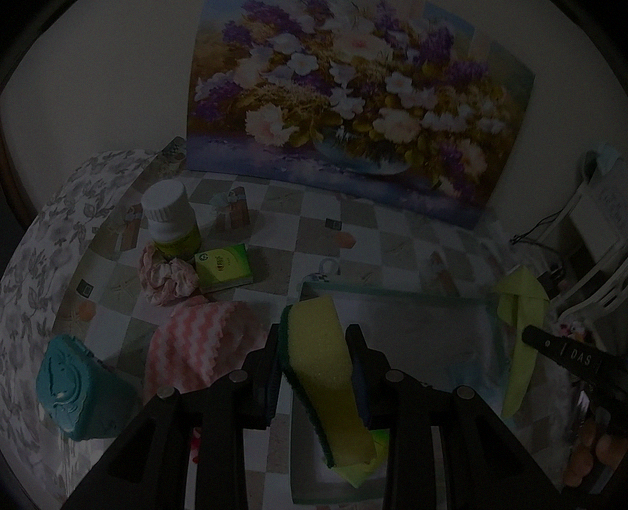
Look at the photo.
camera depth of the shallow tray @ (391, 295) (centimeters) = 28
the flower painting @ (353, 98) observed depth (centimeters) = 29
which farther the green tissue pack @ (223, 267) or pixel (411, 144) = pixel (411, 144)
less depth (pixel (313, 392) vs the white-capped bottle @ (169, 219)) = pixel (313, 392)
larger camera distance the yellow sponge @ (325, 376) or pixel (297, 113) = pixel (297, 113)
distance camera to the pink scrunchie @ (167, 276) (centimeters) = 22
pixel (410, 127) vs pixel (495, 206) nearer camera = pixel (410, 127)
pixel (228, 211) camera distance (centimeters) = 33
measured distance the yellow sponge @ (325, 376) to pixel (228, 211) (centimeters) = 30
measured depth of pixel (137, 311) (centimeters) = 23
